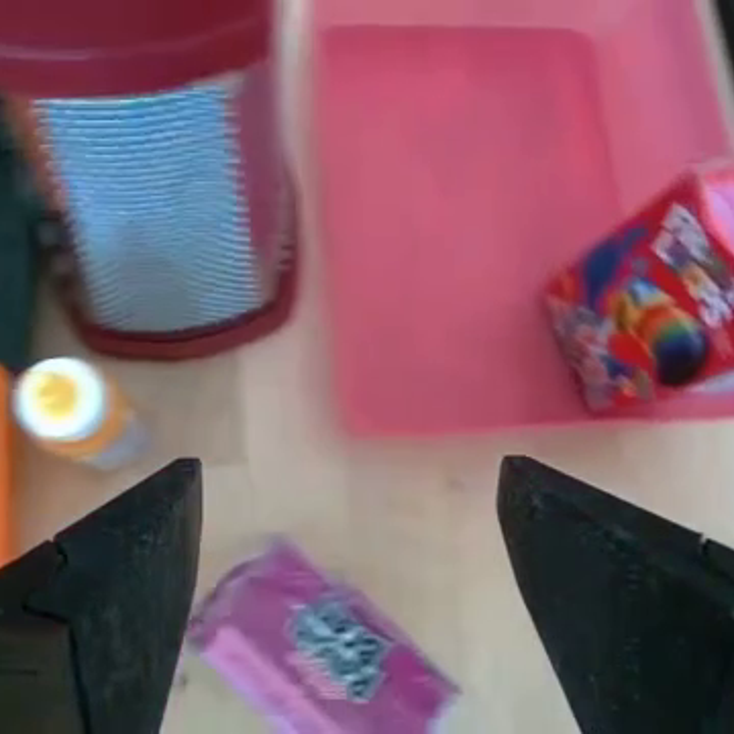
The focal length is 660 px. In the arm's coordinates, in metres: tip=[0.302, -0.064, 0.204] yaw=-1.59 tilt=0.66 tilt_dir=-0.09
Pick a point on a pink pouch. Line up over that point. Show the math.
Pink pouch: at (308, 643)
Spot straight below the gripper: (281, 541)
Gap right in the picture ~ 0.003 m
Gap up in the picture ~ -0.034 m
Picture right, in the arm's axes = (cos(yaw), sin(yaw)) = (cos(-1.59), sin(-1.59)) = (-0.019, -1.000)
Picture up, in the arm's axes = (-sin(yaw), cos(yaw)) = (1.000, -0.019)
Move = gap right * picture right + gap up * picture up = 0.003 * (-0.019, -1.000) + (-0.034) * (1.000, -0.019) = (-0.034, -0.002) m
Target = tip + move = (0.302, -0.064) + (-0.034, -0.002) = (0.268, -0.066) m
Distance to move = sqrt((-0.034)**2 + (-0.002)**2) = 0.034 m
Lined up before the move (within 0.02 m)? 0.034 >= 0.02, so no
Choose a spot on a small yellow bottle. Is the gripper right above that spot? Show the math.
Small yellow bottle: at (70, 408)
Spot straight below the gripper: (281, 541)
Gap right in the picture ~ -0.077 m
Gap up in the picture ~ 0.039 m
Picture right, in the arm's axes = (cos(yaw), sin(yaw)) = (cos(-1.59), sin(-1.59)) = (-0.019, -1.000)
Picture up, in the arm's axes = (-sin(yaw), cos(yaw)) = (1.000, -0.019)
Move = gap right * picture right + gap up * picture up = -0.077 * (-0.019, -1.000) + 0.039 * (1.000, -0.019) = (0.040, 0.076) m
Target = tip + move = (0.302, -0.064) + (0.040, 0.076) = (0.342, 0.012) m
Distance to move = sqrt(0.040**2 + 0.076**2) = 0.086 m
Lined up (within 0.02 m)? 0.086 >= 0.02, so no
